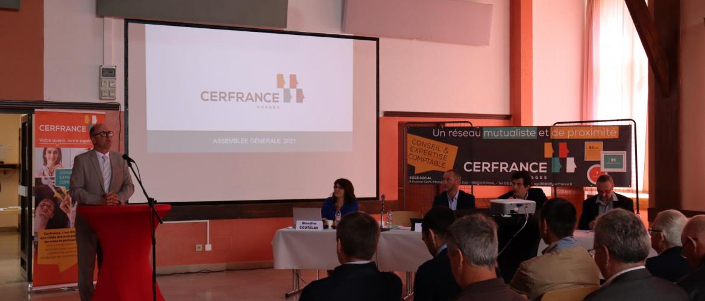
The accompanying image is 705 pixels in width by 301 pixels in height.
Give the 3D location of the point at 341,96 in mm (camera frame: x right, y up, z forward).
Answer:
(-133, 687, 8078)

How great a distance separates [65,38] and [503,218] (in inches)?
206

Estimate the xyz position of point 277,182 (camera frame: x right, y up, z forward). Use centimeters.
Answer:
(-92, -39, 785)

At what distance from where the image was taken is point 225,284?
269 inches

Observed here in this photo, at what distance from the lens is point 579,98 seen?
389 inches

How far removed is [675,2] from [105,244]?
7.04m

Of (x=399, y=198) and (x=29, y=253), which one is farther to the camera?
(x=399, y=198)

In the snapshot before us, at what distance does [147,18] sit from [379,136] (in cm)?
319

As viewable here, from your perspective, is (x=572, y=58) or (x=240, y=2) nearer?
(x=240, y=2)

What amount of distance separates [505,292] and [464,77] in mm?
7113

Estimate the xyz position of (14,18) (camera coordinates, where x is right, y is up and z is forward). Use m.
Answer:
(-3.55, 1.38, 6.73)

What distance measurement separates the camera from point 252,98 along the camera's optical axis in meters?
7.63

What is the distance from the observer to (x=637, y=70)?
923 centimetres

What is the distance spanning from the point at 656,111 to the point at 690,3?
1338 millimetres

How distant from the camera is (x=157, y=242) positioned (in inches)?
290

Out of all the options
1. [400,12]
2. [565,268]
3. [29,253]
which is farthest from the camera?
[400,12]

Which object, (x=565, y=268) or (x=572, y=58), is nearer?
(x=565, y=268)

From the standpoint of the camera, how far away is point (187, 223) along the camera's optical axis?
295 inches

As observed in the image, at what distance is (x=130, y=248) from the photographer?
4.11 m

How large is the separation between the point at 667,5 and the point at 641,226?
6.34 meters

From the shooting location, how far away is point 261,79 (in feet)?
25.2

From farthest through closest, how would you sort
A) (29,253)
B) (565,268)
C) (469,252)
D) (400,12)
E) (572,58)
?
(572,58), (400,12), (29,253), (565,268), (469,252)

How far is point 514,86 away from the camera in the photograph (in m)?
9.19
